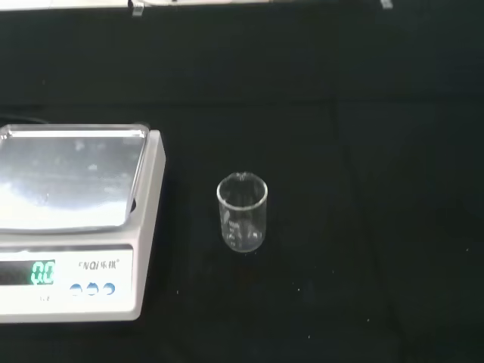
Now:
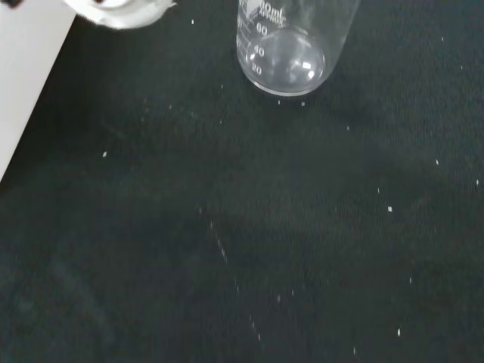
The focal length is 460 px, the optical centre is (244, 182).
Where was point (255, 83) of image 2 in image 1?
[234, 249]
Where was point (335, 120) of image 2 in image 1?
[271, 256]
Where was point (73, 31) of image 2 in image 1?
[153, 242]
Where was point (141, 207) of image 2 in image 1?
[199, 308]
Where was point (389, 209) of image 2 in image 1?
[300, 288]
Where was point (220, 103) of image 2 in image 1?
[221, 259]
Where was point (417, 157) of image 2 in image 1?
[308, 264]
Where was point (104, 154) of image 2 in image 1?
[179, 290]
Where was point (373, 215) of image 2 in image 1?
[293, 292]
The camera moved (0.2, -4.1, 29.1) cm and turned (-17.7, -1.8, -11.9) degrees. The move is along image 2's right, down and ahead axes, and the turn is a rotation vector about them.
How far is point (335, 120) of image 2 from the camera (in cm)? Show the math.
Match in image 1: (271, 256)
Lens distortion: small
Without the rotation = (271, 256) rotated by (17.7, 1.8, 11.9) degrees = (284, 119)
Shift in x = 284 - 335 = -51 px
Pixels from centre = 284 - 244 = 40 px
Depth = (focal length · move right - pixels from centre · move ahead) / shift = (460 · 0.2 - 40 · 29.1) / (-51) = (92 - 1164) / (-51) = -1072 / (-51) = 21.0 cm
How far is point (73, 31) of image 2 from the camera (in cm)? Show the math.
Match in image 1: (153, 242)
Lens distortion: small
Without the rotation = (153, 242) rotated by (17.7, 1.8, 11.9) degrees = (171, 81)
Shift in x = 171 - 73 = 98 px
Pixels from centre = 171 - 244 = -73 px
Depth = (focal length · move right - pixels from centre · move ahead) / shift = (460 · 0.2 - (-73) · 29.1) / 98 = (92 - (-2124.3)) / 98 = 2216.3 / 98 = 22.6 cm
